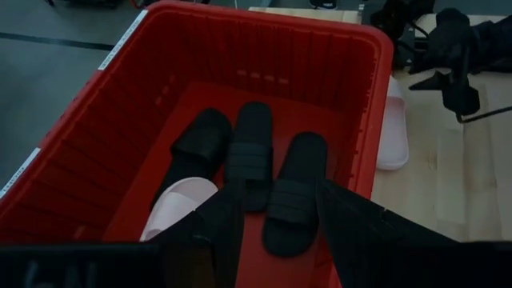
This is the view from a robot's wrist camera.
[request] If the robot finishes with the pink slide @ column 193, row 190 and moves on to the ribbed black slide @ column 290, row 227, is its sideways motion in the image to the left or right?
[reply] Right
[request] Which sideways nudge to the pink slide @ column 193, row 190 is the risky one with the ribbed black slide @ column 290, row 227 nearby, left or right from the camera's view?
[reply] Right
